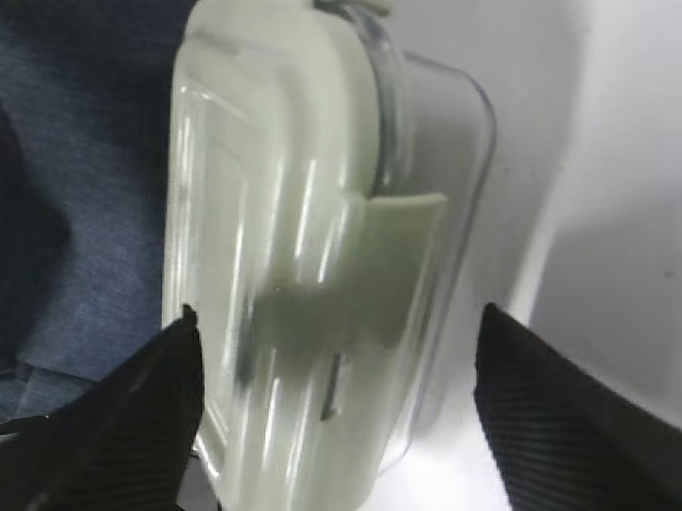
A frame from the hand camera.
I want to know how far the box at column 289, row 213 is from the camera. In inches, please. ~4.0in
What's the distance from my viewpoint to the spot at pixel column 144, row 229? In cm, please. ~19.6cm
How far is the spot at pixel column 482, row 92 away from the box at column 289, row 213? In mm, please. ~70mm
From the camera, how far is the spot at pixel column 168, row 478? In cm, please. ~10.0cm
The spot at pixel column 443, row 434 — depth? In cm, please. ~16.9cm
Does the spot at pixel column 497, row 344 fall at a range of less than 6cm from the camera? no
